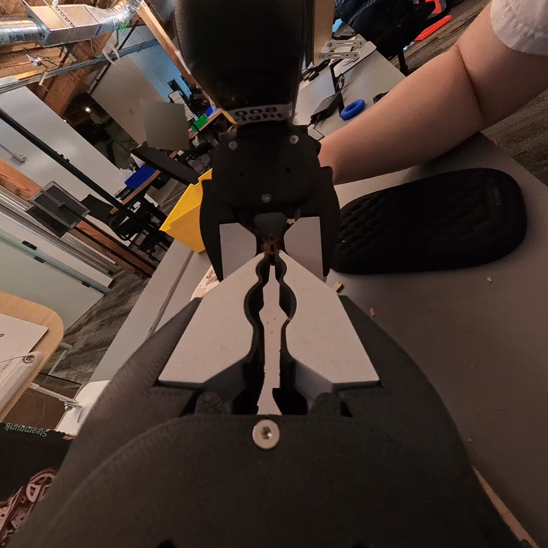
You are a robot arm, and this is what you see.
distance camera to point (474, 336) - 17.1 cm
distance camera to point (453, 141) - 27.7 cm
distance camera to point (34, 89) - 461.4 cm
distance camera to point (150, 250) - 317.0 cm
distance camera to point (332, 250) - 15.3 cm
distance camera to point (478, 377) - 15.6 cm
